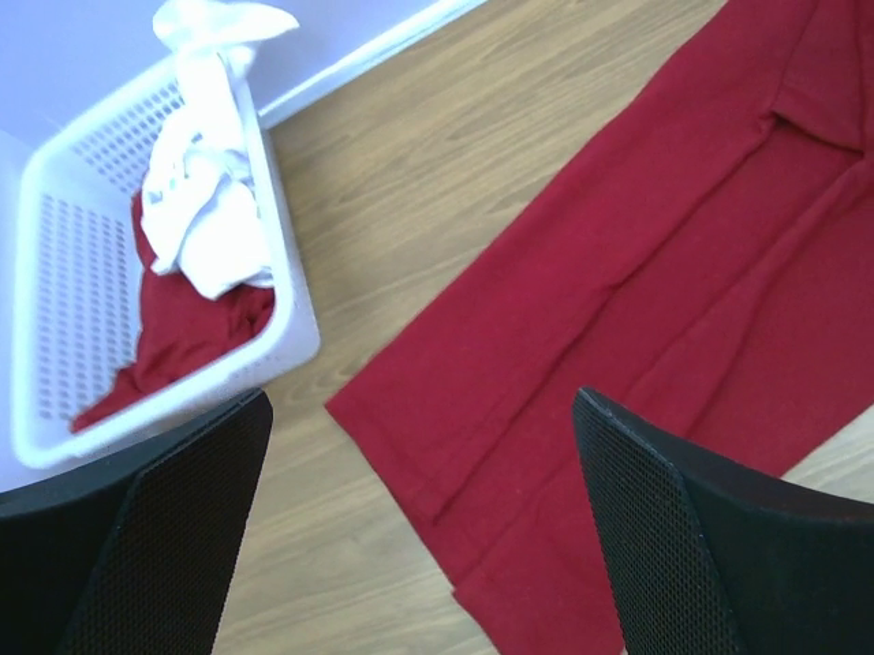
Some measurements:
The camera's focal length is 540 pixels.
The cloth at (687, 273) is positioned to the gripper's right.
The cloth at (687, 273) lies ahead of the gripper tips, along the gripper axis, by 19.0 cm.
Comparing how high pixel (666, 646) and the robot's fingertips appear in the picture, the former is lower.
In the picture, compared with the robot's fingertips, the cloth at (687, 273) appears higher.
